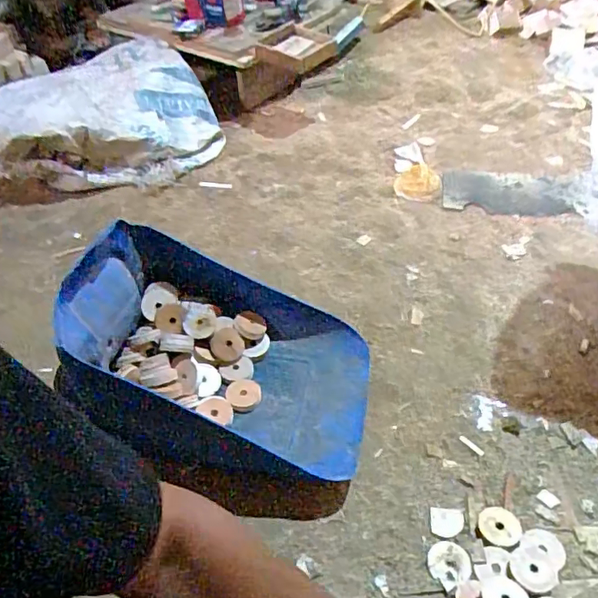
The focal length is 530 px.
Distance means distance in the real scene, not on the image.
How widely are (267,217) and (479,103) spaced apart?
30.60 inches

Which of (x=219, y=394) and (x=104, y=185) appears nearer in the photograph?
(x=219, y=394)

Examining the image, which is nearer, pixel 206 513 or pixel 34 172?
pixel 206 513

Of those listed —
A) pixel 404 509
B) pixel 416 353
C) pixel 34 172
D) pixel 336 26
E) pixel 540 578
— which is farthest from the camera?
pixel 336 26

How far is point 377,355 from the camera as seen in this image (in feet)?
2.827

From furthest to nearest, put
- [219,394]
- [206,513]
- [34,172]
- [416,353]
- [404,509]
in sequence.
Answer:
1. [34,172]
2. [416,353]
3. [219,394]
4. [404,509]
5. [206,513]

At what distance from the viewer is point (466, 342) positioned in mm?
897

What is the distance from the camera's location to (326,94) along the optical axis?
1.526 meters

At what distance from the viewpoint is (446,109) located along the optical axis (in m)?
1.485

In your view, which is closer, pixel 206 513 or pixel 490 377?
pixel 206 513

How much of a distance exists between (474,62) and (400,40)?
9.13 inches

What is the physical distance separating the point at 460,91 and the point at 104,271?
1200 mm

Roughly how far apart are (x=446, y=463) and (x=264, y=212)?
0.626 meters

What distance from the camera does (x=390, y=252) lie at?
105.9 centimetres

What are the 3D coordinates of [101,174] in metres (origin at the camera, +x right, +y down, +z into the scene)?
(-0.417, -0.261, 1.125)

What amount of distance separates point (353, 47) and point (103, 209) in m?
0.972

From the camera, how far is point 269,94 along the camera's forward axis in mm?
1468

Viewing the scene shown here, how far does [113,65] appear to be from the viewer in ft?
3.886

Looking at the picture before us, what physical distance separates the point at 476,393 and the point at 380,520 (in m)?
0.264

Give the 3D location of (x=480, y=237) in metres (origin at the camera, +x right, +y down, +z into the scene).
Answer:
(0.375, -0.126, 1.104)

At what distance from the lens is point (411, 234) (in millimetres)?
1105

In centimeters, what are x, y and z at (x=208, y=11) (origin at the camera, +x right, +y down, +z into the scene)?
(-22.4, -71.2, 132.7)

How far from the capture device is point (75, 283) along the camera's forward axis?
2.169 feet
